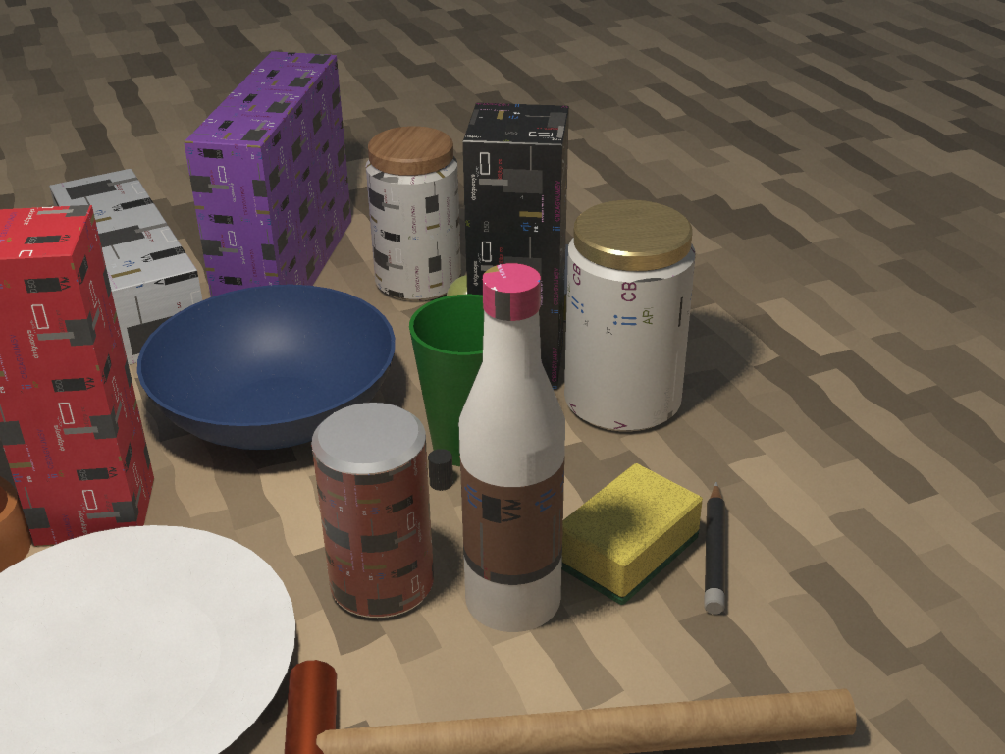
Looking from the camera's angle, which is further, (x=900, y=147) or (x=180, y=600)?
(x=900, y=147)

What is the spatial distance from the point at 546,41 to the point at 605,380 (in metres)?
0.859

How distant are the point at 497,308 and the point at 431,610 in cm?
22.4

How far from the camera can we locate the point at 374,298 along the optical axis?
3.436 feet

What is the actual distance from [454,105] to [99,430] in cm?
78.2

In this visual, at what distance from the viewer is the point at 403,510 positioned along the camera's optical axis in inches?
27.10

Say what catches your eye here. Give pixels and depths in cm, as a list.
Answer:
- box (272,175): 93.9 cm

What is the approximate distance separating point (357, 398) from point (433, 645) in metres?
0.198

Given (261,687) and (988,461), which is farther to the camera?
(988,461)

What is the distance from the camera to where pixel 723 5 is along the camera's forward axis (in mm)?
1709

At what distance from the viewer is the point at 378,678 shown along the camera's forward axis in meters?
0.695

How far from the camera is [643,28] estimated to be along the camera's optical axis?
5.342 feet

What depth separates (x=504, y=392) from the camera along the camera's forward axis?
0.636 meters

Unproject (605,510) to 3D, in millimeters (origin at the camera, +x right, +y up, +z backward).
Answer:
(66, -85, -761)

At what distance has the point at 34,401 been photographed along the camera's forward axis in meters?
0.724

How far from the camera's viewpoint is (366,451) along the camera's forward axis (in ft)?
2.212

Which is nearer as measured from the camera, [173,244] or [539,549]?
[539,549]

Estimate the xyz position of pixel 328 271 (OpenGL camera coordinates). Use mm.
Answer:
(-159, 97, -1088)
